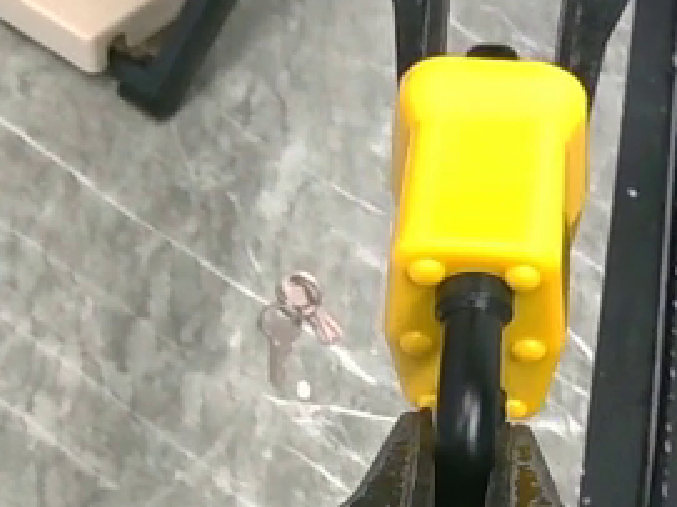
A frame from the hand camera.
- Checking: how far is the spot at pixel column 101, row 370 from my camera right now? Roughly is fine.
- 0.44 m
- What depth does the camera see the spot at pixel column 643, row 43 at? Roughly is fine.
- 0.60 m
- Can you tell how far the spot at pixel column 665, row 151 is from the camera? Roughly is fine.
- 0.56 m
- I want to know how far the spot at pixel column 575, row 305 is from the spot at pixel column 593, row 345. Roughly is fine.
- 0.02 m
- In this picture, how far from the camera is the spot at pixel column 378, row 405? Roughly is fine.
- 0.45 m
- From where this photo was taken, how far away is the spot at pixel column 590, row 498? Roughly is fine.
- 0.44 m
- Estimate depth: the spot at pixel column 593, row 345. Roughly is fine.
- 0.48 m
